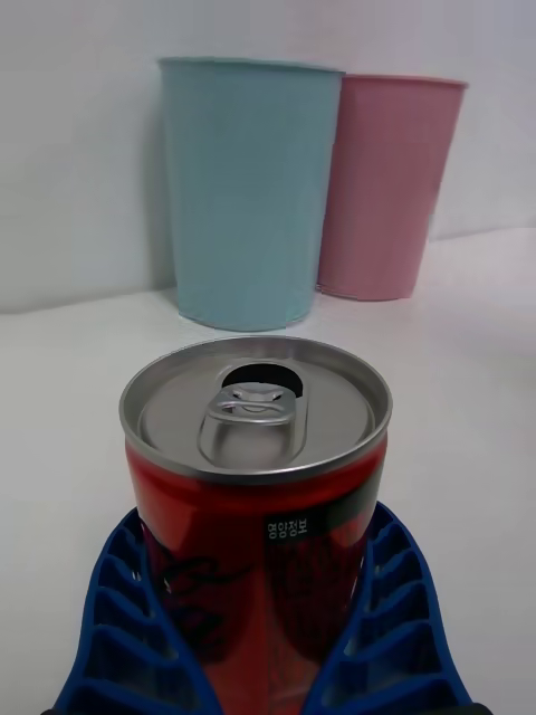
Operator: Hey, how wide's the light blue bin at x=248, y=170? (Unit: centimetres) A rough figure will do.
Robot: 14 cm
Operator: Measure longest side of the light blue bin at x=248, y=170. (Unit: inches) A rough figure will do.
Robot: 9 in
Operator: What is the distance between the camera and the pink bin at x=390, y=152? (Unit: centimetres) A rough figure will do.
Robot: 43 cm
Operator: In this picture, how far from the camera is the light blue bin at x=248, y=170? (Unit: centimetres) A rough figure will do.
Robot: 36 cm
